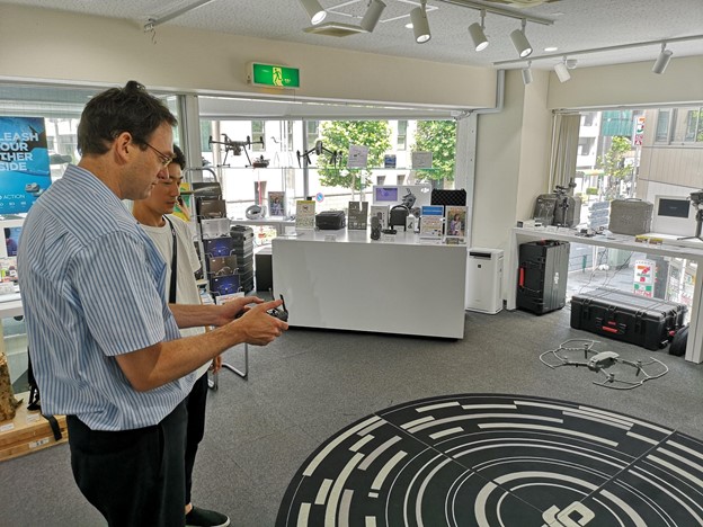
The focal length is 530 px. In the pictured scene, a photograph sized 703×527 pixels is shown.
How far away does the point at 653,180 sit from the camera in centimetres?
569

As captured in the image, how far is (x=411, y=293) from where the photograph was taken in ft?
15.7

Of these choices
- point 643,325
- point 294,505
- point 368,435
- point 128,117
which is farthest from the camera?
point 643,325

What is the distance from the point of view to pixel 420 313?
15.8 feet

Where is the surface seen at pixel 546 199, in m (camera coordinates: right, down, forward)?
(2.15, -0.70, 5.80)

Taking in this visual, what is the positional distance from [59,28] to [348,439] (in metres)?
3.26

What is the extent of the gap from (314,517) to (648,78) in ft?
16.5

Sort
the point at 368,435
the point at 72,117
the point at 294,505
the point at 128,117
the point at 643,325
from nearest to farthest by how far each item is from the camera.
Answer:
the point at 128,117 < the point at 294,505 < the point at 368,435 < the point at 72,117 < the point at 643,325

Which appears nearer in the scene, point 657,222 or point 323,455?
point 323,455

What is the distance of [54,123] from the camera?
3859 mm

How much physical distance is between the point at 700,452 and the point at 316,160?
4.63m

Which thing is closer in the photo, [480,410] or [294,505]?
[294,505]

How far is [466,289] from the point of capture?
574 cm

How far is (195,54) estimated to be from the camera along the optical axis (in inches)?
161

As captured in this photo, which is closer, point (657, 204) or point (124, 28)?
point (124, 28)

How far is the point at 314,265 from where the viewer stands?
16.1ft

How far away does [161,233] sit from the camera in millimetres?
2256

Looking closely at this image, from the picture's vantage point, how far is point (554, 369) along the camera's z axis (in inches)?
166

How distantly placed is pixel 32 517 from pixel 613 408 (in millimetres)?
3501

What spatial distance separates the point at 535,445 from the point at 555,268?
2928 mm

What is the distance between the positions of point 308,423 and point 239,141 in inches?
129

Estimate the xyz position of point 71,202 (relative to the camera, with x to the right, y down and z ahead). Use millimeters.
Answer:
(-612, -134, 1153)

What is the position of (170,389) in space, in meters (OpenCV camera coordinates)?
(-0.47, 0.32, 1.36)
